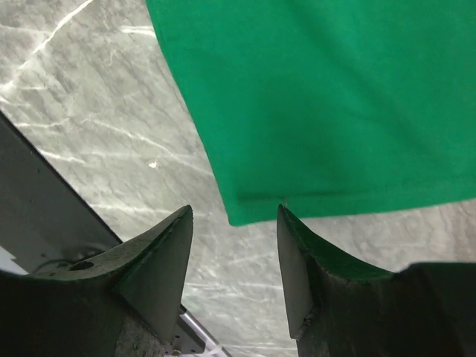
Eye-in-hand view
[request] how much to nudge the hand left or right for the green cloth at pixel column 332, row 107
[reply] 5.3 centimeters to the right to line up with the green cloth at pixel column 332, row 107.
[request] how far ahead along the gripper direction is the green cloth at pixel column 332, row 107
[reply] 5.0 centimeters from the fingertips.
